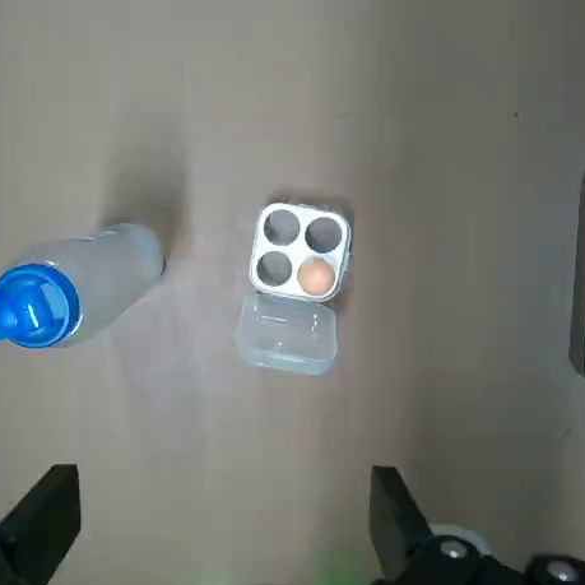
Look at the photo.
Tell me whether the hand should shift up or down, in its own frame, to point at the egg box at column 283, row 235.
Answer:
up
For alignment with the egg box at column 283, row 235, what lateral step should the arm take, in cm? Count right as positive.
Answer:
3.4
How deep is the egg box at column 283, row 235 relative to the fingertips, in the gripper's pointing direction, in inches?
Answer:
16.8
